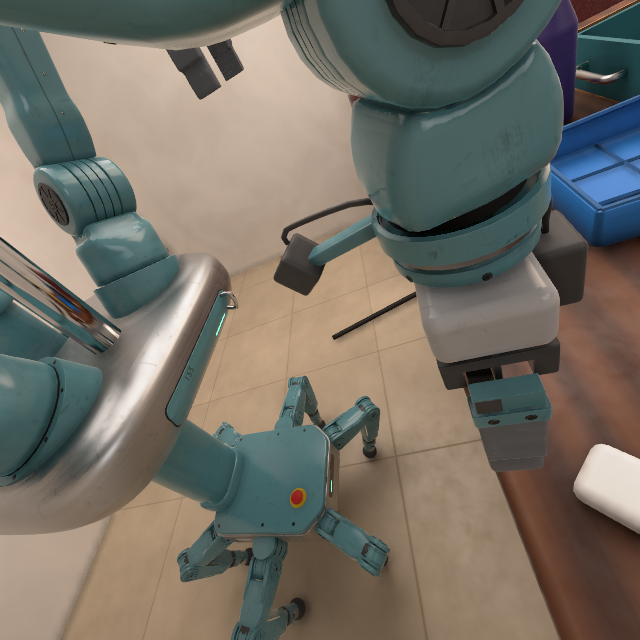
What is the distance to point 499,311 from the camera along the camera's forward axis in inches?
4.81

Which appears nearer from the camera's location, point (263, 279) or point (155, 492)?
point (155, 492)

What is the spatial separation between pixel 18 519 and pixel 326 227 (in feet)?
6.90

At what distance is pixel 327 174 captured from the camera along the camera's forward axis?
6.541 feet

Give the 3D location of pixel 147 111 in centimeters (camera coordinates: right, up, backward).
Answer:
(-93.8, 113.3, -176.4)

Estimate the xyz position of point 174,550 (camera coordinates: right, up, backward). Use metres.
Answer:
(-0.532, -0.843, -1.186)

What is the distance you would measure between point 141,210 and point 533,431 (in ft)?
8.20

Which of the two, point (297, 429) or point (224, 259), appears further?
point (224, 259)

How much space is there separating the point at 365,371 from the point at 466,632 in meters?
0.80

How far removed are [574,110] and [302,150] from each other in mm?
1557

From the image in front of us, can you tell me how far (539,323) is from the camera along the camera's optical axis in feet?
0.40

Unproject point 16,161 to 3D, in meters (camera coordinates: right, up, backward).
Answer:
(-1.451, 0.758, -1.552)

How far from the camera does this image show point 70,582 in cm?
123.1

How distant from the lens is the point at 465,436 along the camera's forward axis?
1006 millimetres

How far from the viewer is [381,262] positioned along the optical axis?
1794 mm

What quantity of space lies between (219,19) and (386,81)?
0.04 metres

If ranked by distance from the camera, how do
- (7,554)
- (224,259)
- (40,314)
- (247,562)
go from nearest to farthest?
1. (40,314)
2. (247,562)
3. (7,554)
4. (224,259)

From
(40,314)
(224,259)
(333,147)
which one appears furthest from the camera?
(224,259)

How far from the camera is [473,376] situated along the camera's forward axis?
5.89 inches

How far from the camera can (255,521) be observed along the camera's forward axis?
840 mm

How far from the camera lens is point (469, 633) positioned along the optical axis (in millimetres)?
728

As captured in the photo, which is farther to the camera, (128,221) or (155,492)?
(155,492)

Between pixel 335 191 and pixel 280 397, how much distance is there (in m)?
1.34
